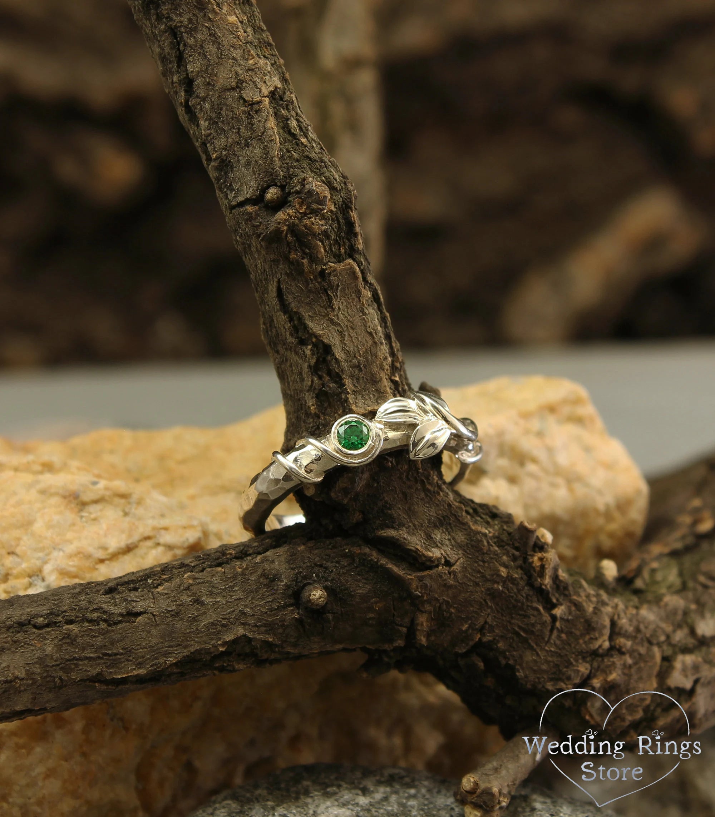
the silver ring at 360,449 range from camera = 9 cm
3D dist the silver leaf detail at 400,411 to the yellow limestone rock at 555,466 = 4 cm
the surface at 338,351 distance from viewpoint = 9 cm
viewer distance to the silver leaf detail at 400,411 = 9 cm
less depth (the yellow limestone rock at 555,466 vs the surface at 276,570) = the surface at 276,570
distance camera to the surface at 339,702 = 11 cm
